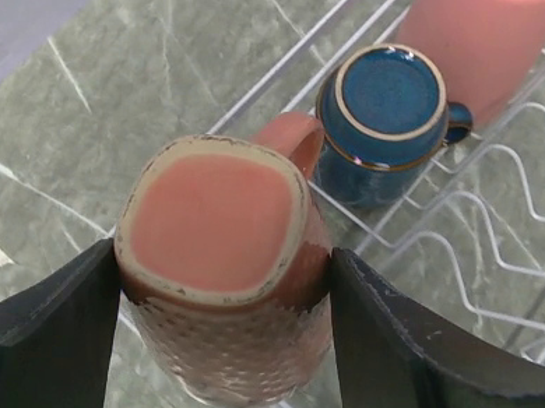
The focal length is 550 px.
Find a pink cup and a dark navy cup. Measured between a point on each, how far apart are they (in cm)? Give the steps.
Pink cup: at (491, 2), depth ~ 23.7 cm
Dark navy cup: at (384, 112), depth ~ 24.6 cm
Gap in the image plane ~ 6.5 cm
Depth gap = 24.6 - 23.7 = 0.9 cm
Straight-line distance = sqrt(gap in the image plane**2 + depth gap**2) = sqrt(6.5**2 + 0.9**2) = 6.6 cm
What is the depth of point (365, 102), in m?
0.248
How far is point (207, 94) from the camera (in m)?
0.364
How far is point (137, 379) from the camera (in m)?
0.309
